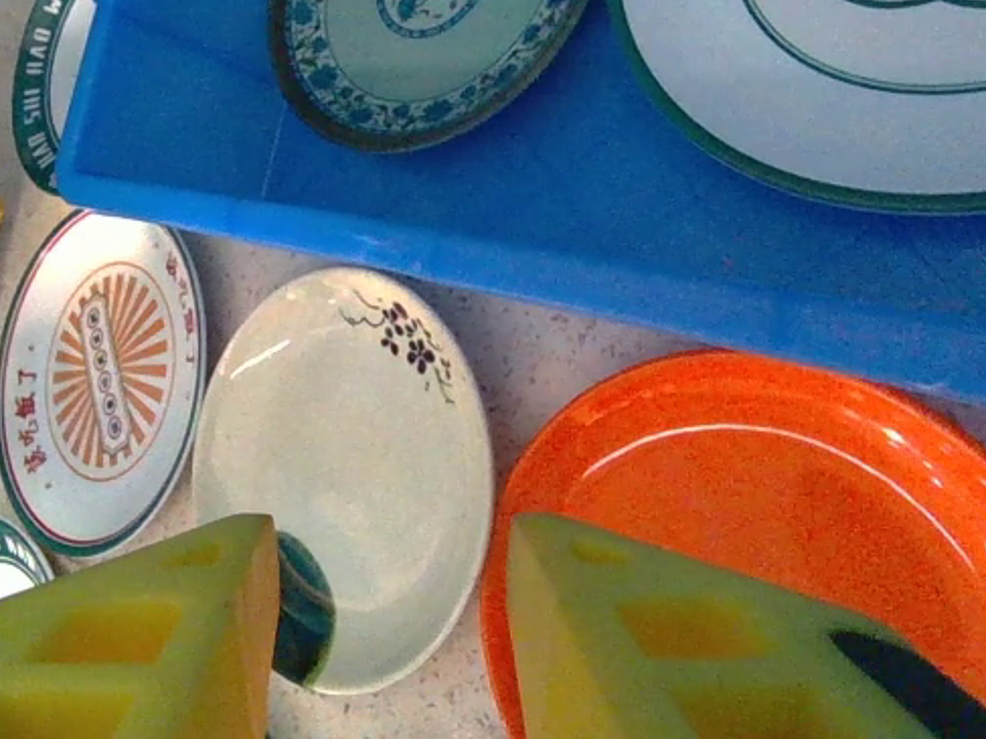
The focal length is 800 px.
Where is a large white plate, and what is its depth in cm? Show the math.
Pixel: (343, 416)
Opposite edges: (263, 304), (438, 644)
Size in pixels = √((438 − 263)² + (644 − 304)²) = 382 px
Physical size ≈ 14.5 cm
Distance from the camera = focal length × physical size / size in pixels = 800 × 14.5 / 382 = 30.4 cm
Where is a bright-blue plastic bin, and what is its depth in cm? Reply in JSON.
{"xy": [576, 201], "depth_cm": 26.5}
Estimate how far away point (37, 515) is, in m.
0.41
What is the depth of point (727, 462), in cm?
22.3
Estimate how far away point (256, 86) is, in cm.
34.5
